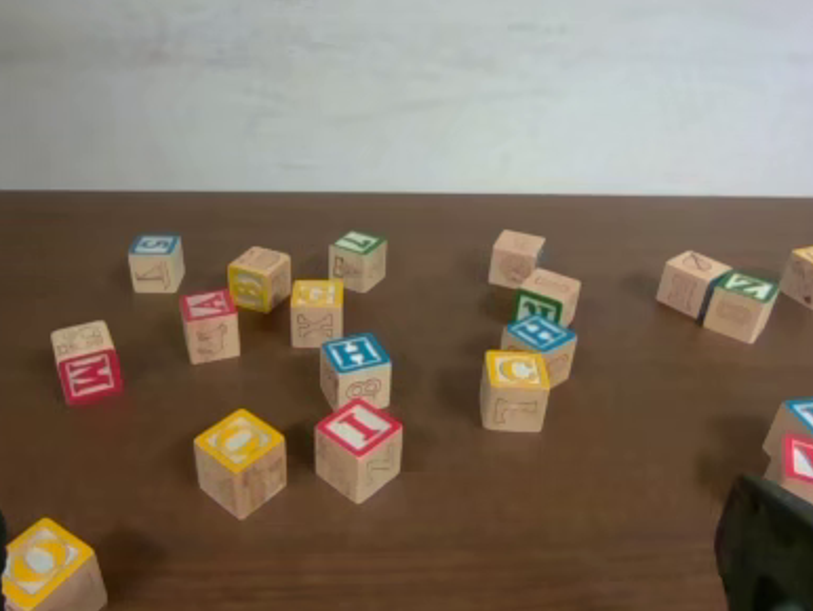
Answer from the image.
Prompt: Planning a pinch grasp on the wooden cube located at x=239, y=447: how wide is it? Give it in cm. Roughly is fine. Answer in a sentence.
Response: Edge to edge, the wooden cube located at x=239, y=447 spans 4 centimetres.

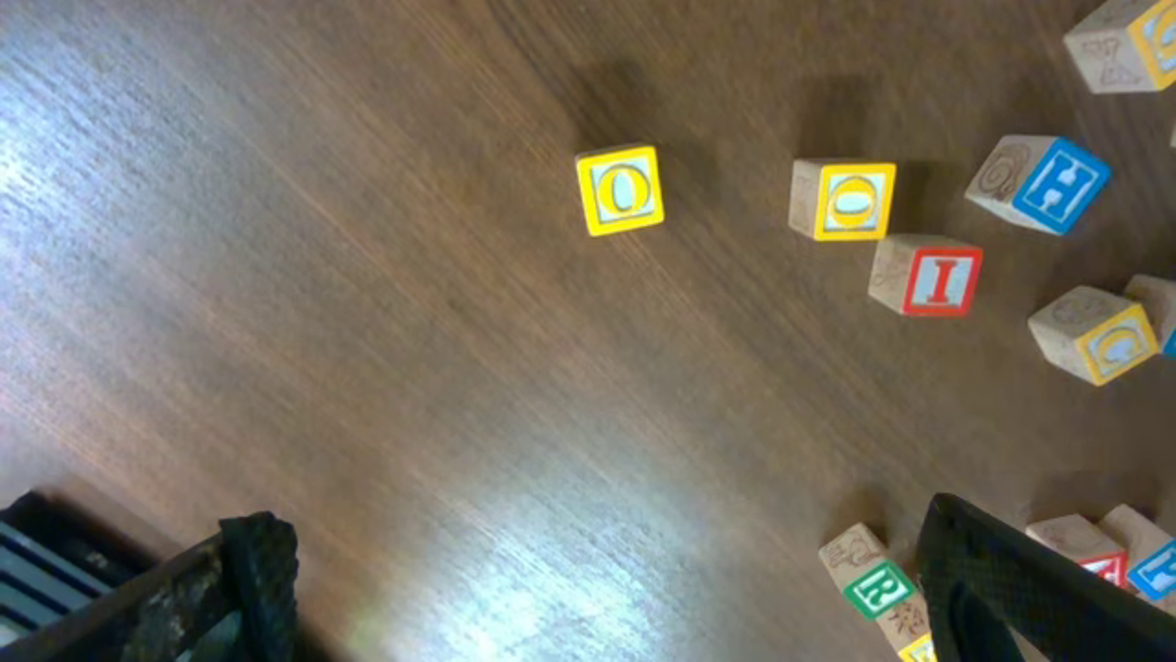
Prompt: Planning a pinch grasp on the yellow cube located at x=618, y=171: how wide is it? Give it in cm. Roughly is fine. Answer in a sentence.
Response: Edge to edge, the yellow cube located at x=618, y=171 spans 3 centimetres.

